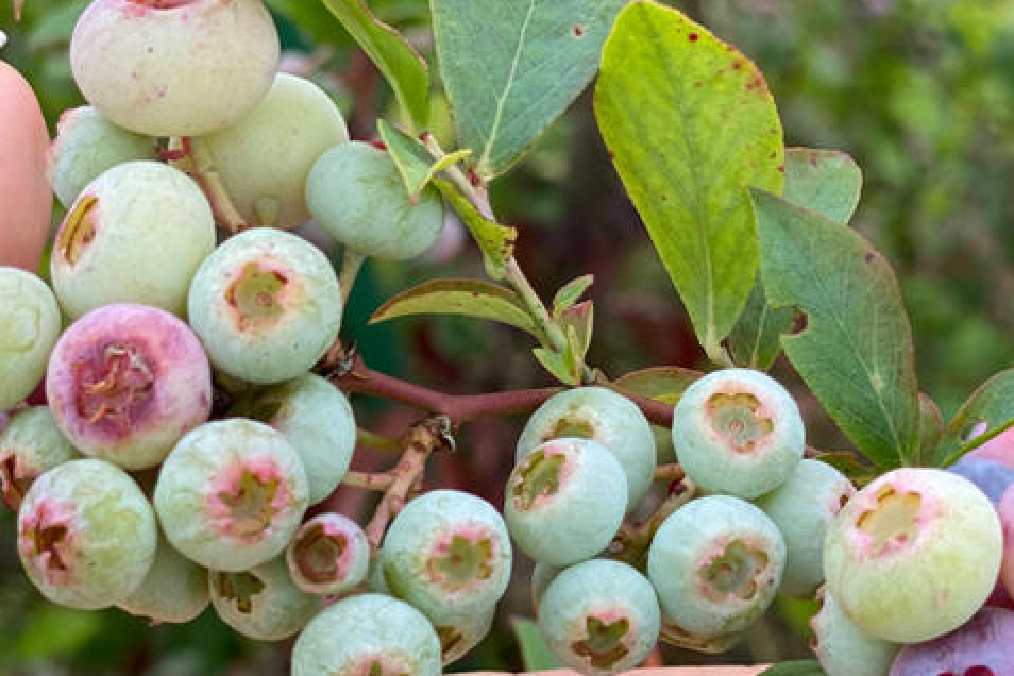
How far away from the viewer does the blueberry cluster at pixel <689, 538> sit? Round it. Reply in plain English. Relative to the camera, the blueberry cluster at pixel <689, 538> sits at a depth of 20 centimeters.
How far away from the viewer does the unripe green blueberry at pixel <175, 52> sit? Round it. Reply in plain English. Relative to the camera, the unripe green blueberry at pixel <175, 52> sits at a depth of 19 centimeters.
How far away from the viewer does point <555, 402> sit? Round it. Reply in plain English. Relative to the camera, point <555, 402> sits at a depth of 20 centimeters.
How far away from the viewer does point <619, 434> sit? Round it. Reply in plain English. Relative to the camera, point <619, 434> sits at a depth of 20 centimeters.
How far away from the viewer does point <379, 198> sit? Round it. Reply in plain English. Relative to the camera, point <379, 198> sits at a depth of 20 centimeters.
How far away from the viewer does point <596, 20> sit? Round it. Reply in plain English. Relative to the camera, point <596, 20> sits at a depth of 21 centimeters.
